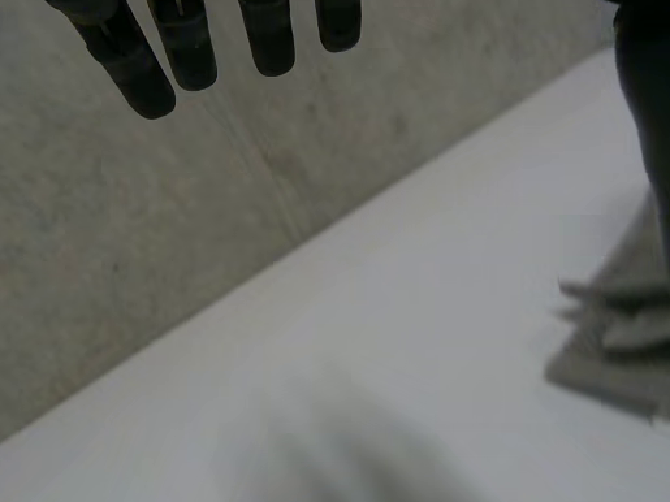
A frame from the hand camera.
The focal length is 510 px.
Point (302, 89) is at a depth of 662 mm.
Point (74, 86) is at a depth of 552 mm.
Point (305, 265) is at a depth of 609 mm.
